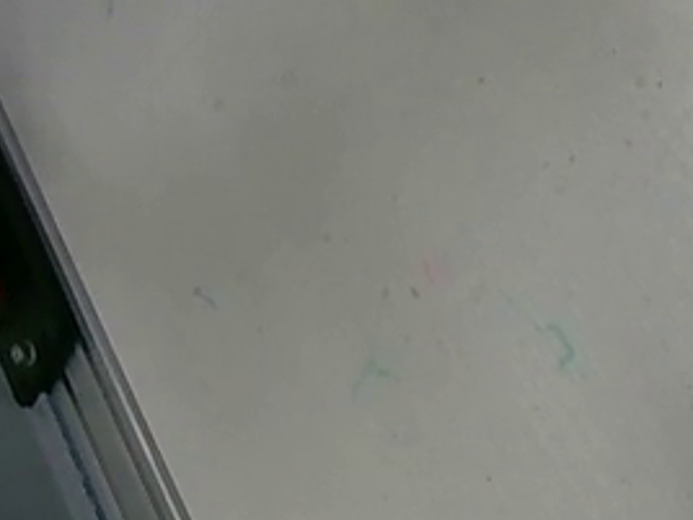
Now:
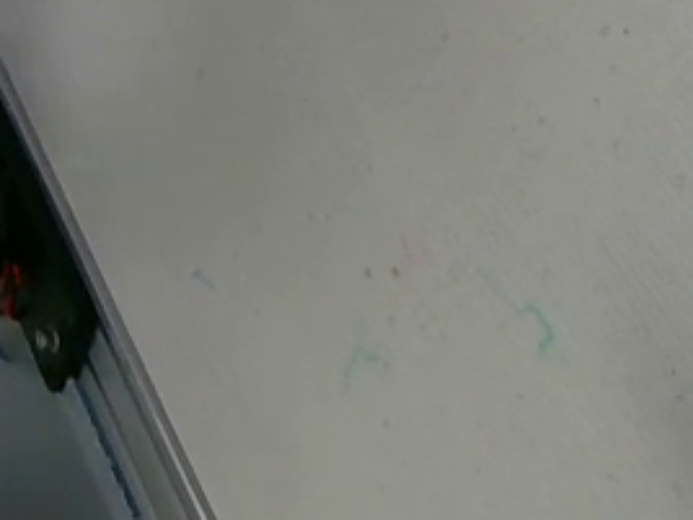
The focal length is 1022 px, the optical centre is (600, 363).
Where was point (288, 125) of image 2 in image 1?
[310, 153]
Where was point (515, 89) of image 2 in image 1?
[549, 129]
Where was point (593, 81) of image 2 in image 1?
[626, 126]
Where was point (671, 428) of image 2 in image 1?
[684, 436]
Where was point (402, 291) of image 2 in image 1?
[420, 310]
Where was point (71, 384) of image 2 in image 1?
[43, 398]
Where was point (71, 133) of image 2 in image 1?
[64, 152]
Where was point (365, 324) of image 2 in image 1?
[379, 342]
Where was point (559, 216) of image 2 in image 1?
[586, 244]
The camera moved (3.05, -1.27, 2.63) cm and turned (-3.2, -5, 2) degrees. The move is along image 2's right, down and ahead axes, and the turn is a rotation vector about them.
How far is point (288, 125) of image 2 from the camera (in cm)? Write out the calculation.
Same point in image 1: (310, 153)
Lens distortion: small
With the camera's turn undone = (310, 153) rotated by (3.2, 5, -2) degrees = (393, 107)
Shift in x = 393 - 288 = 105 px
Pixels from centre = 393 - 600 = -207 px
Depth = (focal length * move right - pixels from centre * move ahead) / shift = (1022 * 3.05 - (-207) * 2.63) / 105 = (3117.1 - (-544.41)) / 105 = 3661.51 / 105 = 34.9 cm
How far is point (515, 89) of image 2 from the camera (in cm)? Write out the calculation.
Same point in image 1: (549, 129)
Lens distortion: small
With the camera's turn undone = (549, 129) rotated by (3.2, 5, -2) degrees = (629, 69)
Shift in x = 629 - 515 = 114 px
Pixels from centre = 629 - 600 = 29 px
Depth = (focal length * move right - pixels from centre * move ahead) / shift = (1022 * 3.05 - 29 * 2.63) / 114 = (3117.1 - 76.27) / 114 = 3040.83 / 114 = 26.7 cm
